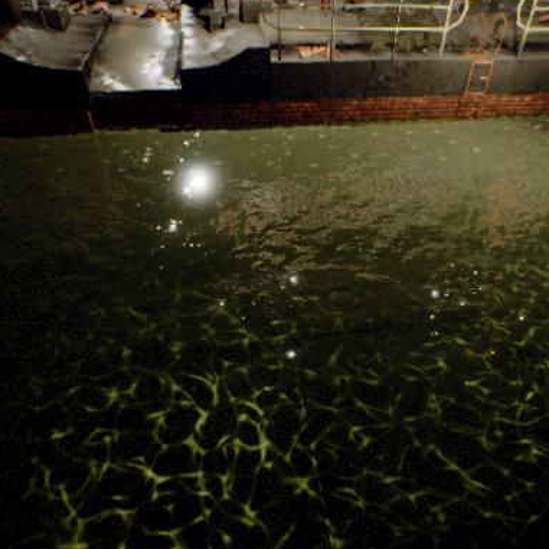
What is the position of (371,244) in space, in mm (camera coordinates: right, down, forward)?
(2530, -765, 11738)

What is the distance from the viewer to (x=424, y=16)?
10374mm

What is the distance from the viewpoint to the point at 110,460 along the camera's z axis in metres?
8.52

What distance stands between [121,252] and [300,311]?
14.4 ft

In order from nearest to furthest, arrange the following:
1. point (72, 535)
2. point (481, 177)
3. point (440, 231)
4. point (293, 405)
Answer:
1. point (72, 535)
2. point (293, 405)
3. point (481, 177)
4. point (440, 231)

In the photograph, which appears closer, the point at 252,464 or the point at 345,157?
the point at 252,464

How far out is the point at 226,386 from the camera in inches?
380

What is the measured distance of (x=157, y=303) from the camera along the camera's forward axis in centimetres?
1089

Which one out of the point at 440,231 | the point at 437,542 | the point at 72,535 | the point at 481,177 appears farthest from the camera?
the point at 440,231

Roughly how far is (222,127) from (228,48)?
146cm

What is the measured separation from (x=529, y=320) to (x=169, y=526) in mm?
9056

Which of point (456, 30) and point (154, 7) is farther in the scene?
point (154, 7)

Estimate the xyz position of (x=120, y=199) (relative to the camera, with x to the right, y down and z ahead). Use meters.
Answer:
(-3.31, -1.62, 10.58)

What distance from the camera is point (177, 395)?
375 inches

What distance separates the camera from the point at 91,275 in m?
11.2

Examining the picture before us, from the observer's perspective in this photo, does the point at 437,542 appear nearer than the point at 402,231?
Yes

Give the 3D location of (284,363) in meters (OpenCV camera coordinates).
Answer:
(0.26, 1.94, 9.90)

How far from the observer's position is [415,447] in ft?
27.7

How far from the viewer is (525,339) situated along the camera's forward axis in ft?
33.7

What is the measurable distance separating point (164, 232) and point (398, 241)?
19.1ft

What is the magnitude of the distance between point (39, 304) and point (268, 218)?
216 inches

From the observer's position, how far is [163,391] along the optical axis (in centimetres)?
960

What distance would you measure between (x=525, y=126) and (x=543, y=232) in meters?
3.42
